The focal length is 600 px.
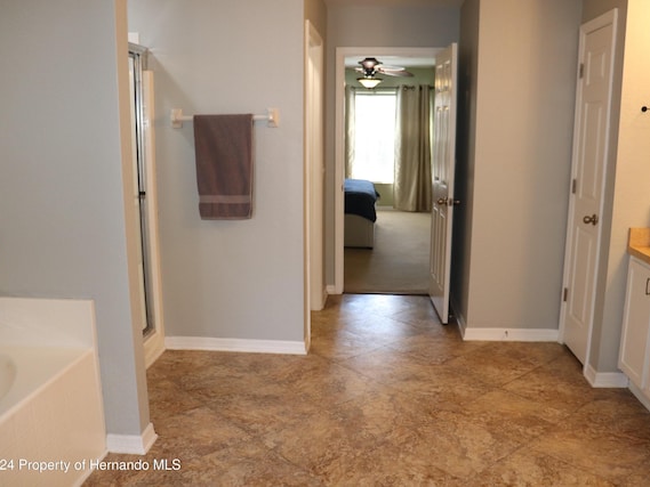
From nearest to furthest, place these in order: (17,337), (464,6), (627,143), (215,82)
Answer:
(17,337) < (627,143) < (215,82) < (464,6)

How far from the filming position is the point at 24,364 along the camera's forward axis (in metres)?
2.39

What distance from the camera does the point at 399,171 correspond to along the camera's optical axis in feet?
34.3

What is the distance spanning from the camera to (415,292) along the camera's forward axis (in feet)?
17.2

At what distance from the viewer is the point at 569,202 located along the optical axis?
12.5ft

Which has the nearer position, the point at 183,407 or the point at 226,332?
the point at 183,407

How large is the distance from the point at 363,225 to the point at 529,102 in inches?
139

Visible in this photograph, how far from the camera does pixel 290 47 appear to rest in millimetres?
3497

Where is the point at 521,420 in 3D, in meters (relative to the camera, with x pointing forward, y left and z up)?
(2.93, -0.97, -0.87)

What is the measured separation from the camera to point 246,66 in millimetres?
3548

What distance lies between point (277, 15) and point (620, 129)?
6.53ft

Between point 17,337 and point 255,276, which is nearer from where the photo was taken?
point 17,337

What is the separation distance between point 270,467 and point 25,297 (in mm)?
1253

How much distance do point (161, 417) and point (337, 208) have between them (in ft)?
8.29

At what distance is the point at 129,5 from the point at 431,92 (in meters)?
7.28

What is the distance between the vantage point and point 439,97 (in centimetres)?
454

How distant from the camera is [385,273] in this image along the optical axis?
598 cm

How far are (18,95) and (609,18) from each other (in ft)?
9.40

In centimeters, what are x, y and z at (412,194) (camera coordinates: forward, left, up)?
(1045, -154, 86)

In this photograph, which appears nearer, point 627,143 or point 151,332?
point 627,143

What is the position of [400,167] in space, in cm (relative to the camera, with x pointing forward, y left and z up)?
(1044, -132, 133)

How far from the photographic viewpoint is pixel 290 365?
363cm

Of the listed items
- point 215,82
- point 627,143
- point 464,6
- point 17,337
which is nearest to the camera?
point 17,337
